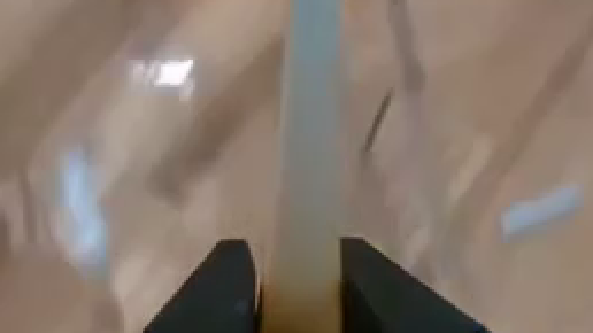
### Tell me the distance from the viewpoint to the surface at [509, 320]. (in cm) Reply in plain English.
About 33.0 centimeters from the camera.

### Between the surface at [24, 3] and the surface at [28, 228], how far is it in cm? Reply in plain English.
I get 7.9 centimeters.

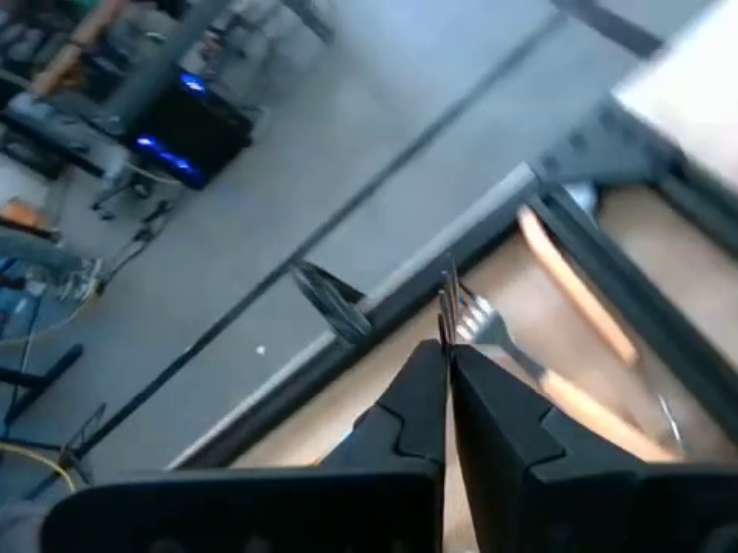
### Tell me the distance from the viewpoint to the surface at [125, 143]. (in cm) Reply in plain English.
About 276.3 centimeters from the camera.

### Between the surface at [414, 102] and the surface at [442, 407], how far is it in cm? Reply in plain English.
I get 210.1 centimeters.

